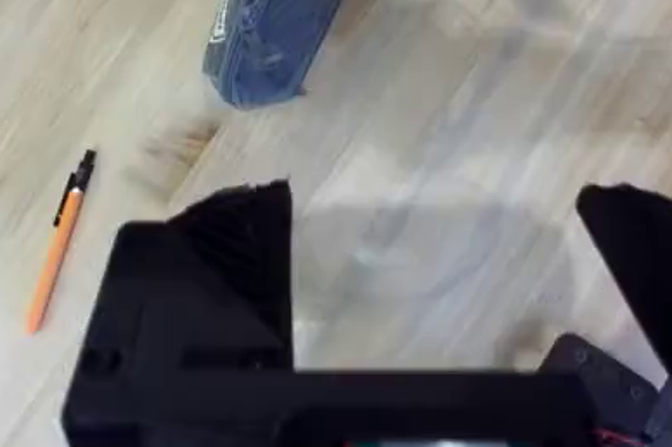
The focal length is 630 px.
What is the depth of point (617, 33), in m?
0.46
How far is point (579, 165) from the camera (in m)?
0.45
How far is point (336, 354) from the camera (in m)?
0.45
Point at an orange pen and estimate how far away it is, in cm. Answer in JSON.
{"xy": [80, 179], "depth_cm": 49.0}
